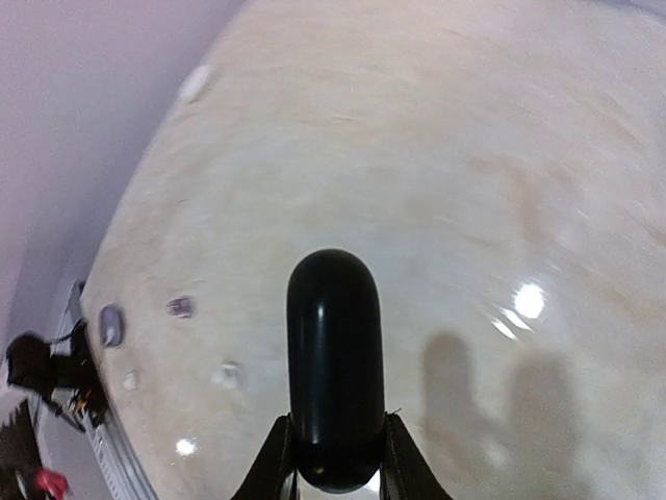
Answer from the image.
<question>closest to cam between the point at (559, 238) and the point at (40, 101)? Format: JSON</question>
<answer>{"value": "point at (559, 238)"}</answer>
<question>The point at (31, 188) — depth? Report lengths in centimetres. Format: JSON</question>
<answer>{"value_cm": 46.6}</answer>
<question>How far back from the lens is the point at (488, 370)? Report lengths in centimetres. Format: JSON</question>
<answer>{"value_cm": 20.0}</answer>
